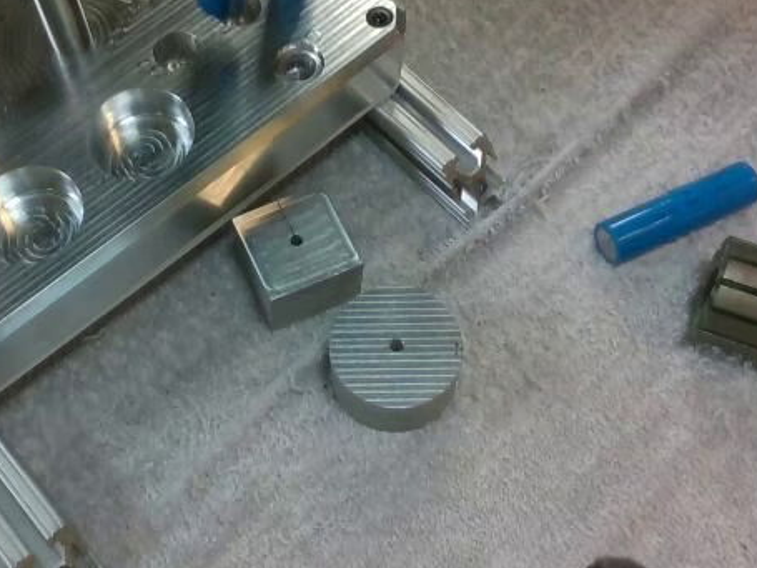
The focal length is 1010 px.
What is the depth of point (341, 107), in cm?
40.6
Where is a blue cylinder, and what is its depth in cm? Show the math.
Location: (691, 207)
Edges: (669, 192), (687, 233)
Size in pixels = sqrt((687 - 669)^2 + (233 - 192)^2) = 45 px
Actual size: about 1.8 cm
Depth = focal length * actual size / size in pixels = 1010 * 1.8 / 45 = 40.4 cm
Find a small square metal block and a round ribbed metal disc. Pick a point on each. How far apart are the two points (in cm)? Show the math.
Small square metal block: at (303, 264), depth: about 38.8 cm
Round ribbed metal disc: at (396, 347), depth: about 37.6 cm
Difference across the image: about 4.7 cm
Depth difference = 38.8 - 37.6 = 1.2 cm
Straight-line distance = sqrt(difference across the image^2 + depth difference^2) = sqrt(4.7^2 + 1.2^2) = 4.9 cm
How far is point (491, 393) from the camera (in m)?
0.39
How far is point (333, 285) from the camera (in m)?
0.39
